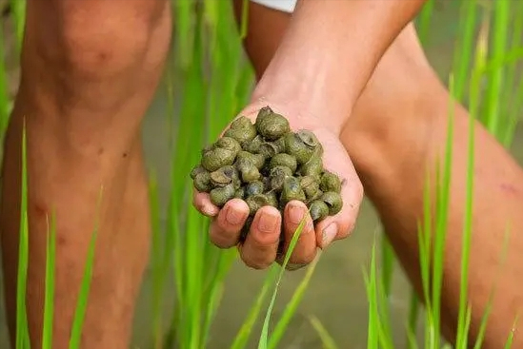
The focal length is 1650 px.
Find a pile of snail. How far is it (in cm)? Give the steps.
Pixel: (269, 167)
Edges: (202, 154), (339, 183)
Span in the image = √((339 - 202)² + (183 - 154)²) = 140 px
Physical span ≈ 9.1 cm
Distance from the camera = focal length × physical span / span in the image = 1650 × 9.1 / 140 = 107.2 cm
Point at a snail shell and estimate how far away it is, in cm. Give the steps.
Pixel: (272, 126)
Edges: (255, 124), (290, 127)
Span in the image = √((290 - 255)² + (127 - 124)²) = 35 px
Physical span ≈ 2.3 cm
Distance from the camera = focal length × physical span / span in the image = 1650 × 2.3 / 35 = 108.4 cm
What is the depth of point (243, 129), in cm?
109.2
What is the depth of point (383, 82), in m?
1.29
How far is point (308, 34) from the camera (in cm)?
115.8
